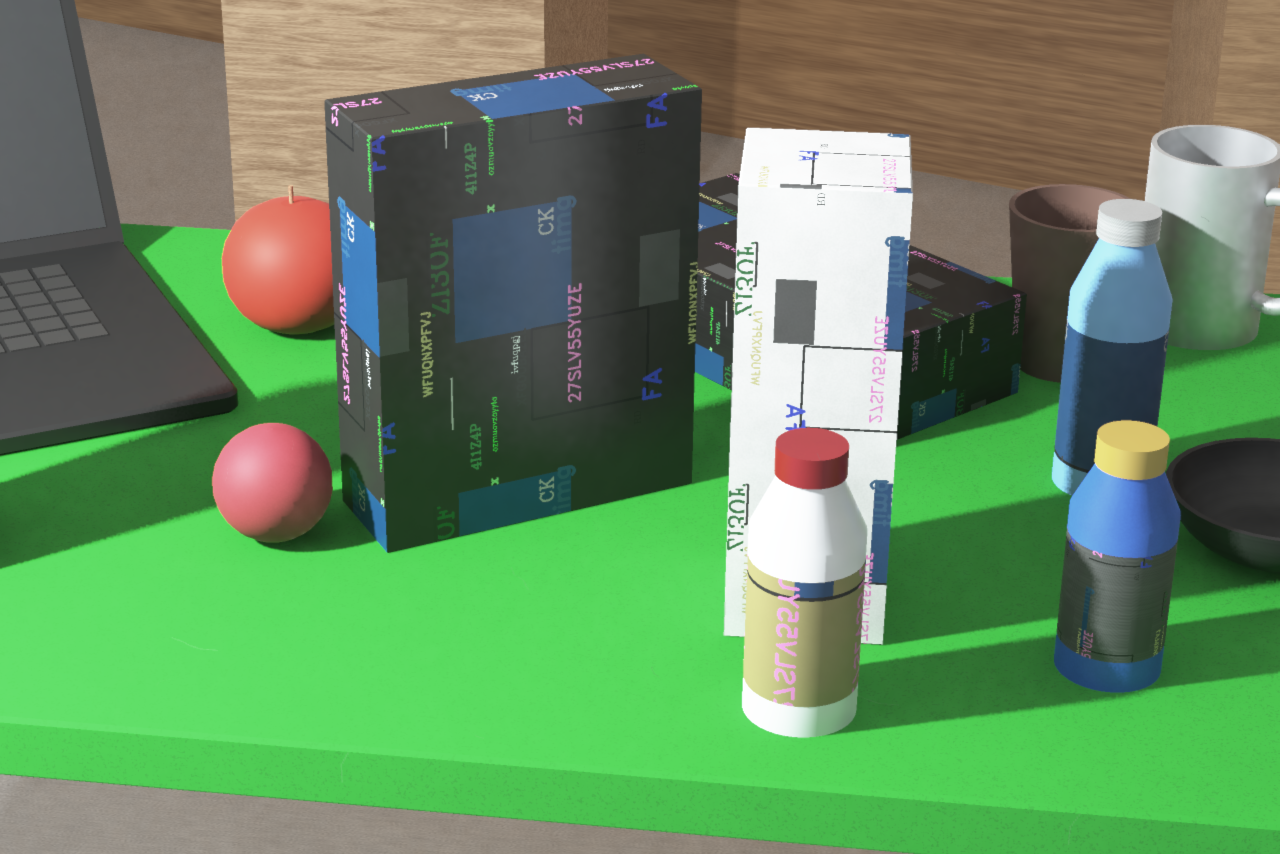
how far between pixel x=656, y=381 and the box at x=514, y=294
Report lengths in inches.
3.8 in

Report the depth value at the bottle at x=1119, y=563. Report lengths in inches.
40.5 in

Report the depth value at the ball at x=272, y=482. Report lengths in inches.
44.6 in

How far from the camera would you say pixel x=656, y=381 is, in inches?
46.8 in

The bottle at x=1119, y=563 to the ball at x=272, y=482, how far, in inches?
15.3 in

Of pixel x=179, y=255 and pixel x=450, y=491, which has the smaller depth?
pixel x=450, y=491

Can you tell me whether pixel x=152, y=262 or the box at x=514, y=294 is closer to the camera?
the box at x=514, y=294

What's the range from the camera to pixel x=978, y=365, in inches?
51.0 in

